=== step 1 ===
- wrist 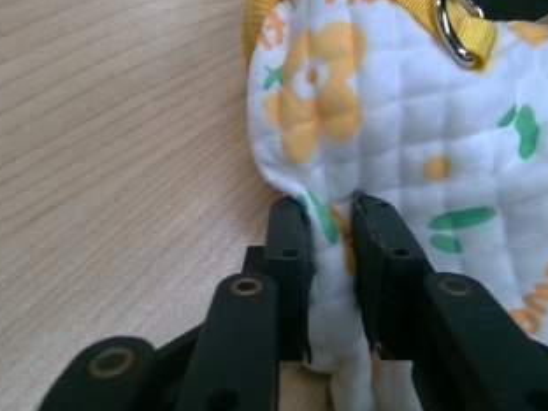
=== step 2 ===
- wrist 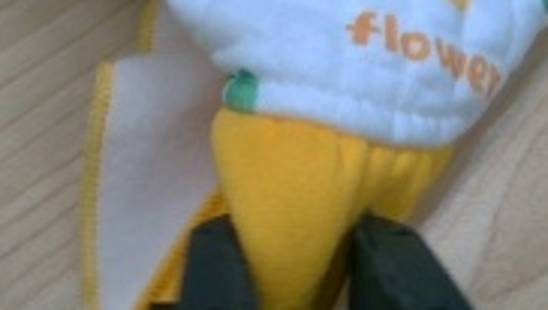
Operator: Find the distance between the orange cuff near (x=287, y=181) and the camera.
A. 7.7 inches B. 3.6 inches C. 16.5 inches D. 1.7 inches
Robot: B
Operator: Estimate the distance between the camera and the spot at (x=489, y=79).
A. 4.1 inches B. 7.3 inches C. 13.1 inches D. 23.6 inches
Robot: A
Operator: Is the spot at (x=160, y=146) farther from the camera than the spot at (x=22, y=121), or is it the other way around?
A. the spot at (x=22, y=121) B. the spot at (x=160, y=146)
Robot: A
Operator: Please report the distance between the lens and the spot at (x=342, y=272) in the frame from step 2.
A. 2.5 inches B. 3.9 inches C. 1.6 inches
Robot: B
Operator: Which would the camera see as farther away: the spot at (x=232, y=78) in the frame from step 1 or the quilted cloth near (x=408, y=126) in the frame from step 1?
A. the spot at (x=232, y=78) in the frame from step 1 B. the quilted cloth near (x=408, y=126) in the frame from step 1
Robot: A
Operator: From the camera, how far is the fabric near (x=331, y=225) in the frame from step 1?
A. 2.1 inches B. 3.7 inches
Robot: B
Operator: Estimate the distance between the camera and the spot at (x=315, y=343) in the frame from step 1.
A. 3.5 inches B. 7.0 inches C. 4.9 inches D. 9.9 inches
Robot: A
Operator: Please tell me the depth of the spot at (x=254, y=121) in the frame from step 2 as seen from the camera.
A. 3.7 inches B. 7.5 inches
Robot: A
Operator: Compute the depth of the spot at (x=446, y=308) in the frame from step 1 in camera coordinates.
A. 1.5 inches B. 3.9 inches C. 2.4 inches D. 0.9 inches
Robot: C
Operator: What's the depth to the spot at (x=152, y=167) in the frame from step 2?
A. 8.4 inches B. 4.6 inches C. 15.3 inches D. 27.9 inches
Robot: B
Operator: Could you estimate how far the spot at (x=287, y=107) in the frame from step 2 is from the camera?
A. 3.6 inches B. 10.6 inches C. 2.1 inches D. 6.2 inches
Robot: A
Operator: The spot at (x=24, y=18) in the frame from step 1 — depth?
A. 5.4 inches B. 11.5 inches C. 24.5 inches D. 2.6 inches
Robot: A
